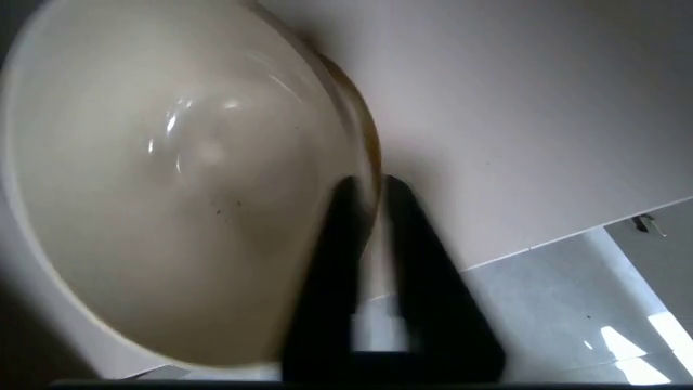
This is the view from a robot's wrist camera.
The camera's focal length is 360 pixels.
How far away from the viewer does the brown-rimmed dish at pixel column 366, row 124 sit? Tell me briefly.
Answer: Approximately 17.6 cm.
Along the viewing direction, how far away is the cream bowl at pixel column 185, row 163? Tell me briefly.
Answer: About 18.2 cm.
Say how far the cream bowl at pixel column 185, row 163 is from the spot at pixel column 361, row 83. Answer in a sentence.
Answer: The distance is about 9.8 cm.
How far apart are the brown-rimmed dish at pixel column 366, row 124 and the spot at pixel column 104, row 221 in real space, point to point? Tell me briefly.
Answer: Close to 13.4 cm.
